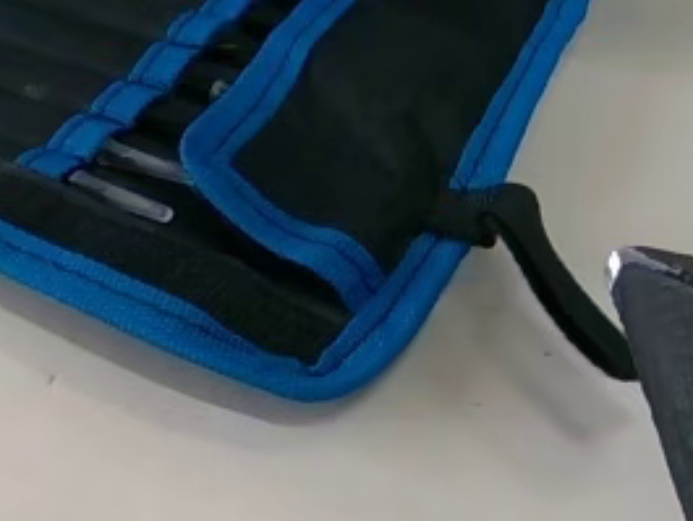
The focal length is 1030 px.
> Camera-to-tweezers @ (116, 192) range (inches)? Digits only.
8.5
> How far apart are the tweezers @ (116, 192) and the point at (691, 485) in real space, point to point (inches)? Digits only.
5.8
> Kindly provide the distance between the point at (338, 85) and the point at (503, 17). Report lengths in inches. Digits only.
2.4
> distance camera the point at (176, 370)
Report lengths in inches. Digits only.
7.8
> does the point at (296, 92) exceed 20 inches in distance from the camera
Nope
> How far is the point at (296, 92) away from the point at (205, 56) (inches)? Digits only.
1.2
